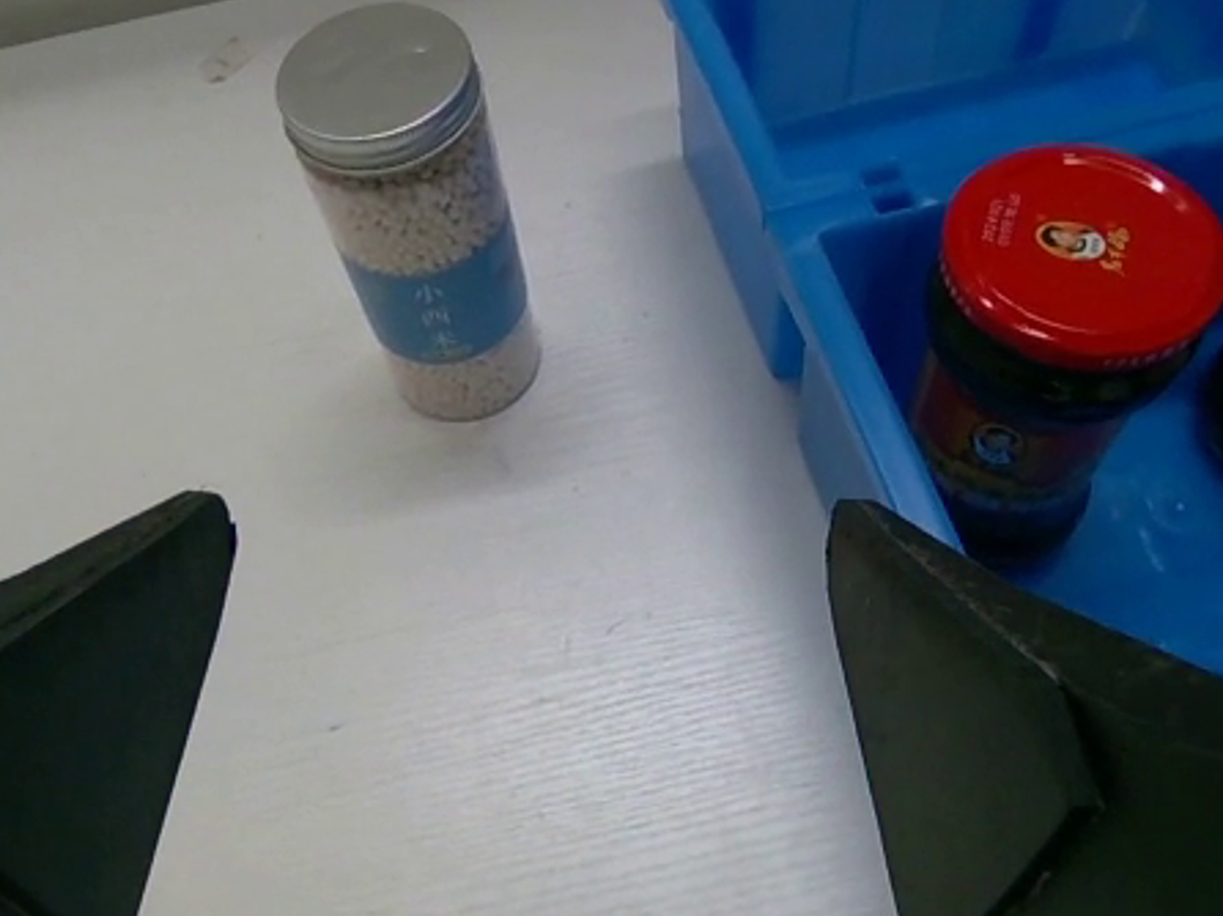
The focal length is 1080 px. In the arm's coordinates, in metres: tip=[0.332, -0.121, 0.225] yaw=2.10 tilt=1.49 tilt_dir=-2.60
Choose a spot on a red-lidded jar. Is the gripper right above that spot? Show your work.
Red-lidded jar: at (1079, 286)
Going straight down, the gripper lands at: (605, 855)
Error right in the picture: about 0.120 m
Error up in the picture: about 0.094 m
Picture right, in the arm's axes = (cos(yaw), sin(yaw)) = (cos(2.10), sin(2.10)) = (-0.505, 0.863)
Picture up, in the arm's axes = (-sin(yaw), cos(yaw)) = (-0.863, -0.505)
Move = error right * picture right + error up * picture up = 0.120 * (-0.505, 0.863) + 0.094 * (-0.863, -0.505) = (-0.142, 0.056) m
New position = tip + move = (0.332, -0.121) + (-0.142, 0.056) = (0.190, -0.065) m
Distance to move = sqrt((-0.142)^2 + 0.056^2) = 0.153 m
Lined up (within 0.02 m)? 0.153 >= 0.02, so no
